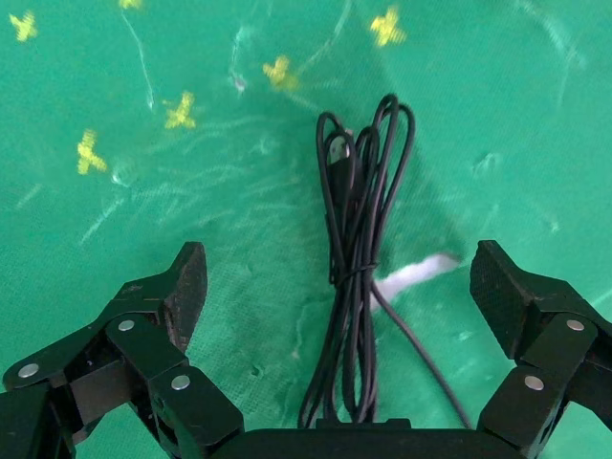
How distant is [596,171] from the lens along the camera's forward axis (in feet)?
0.629

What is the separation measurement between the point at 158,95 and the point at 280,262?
9.2cm

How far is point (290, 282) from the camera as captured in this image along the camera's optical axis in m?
0.180

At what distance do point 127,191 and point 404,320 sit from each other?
13.4cm

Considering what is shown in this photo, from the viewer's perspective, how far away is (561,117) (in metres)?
0.193

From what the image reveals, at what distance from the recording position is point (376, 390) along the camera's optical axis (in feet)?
0.570

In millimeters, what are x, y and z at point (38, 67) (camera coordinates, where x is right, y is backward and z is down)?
(-116, -183, -71)

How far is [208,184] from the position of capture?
18.4 centimetres

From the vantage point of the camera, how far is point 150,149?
18.4 centimetres

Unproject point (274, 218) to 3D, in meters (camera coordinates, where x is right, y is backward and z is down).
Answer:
(-0.013, -0.182, -0.005)

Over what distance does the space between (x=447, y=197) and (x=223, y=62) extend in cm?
11.8

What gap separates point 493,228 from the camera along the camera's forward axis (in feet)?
0.614

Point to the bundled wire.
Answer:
[356,259]

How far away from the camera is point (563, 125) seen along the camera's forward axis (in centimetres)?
19.3

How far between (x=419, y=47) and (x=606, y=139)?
0.326ft
